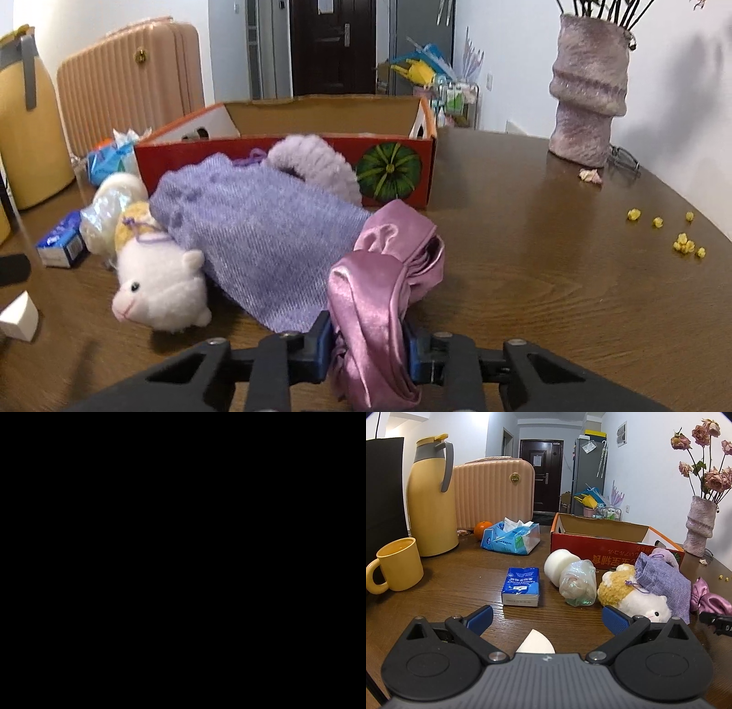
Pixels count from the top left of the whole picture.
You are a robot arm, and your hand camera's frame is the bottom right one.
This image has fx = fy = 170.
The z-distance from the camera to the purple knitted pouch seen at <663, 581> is two hundred nine millimetres.
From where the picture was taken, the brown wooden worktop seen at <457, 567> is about three hundred thirty-two millimetres away.
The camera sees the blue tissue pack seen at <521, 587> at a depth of two hundred forty-one millimetres.
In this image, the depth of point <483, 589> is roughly two hundred seventy-three millimetres.
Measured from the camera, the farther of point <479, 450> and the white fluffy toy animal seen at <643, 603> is point <479, 450>.
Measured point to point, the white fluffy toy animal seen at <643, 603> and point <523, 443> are four thousand nine hundred fifty-seven millimetres apart.
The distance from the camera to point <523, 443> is three thousand seven hundred seventy-nine millimetres.
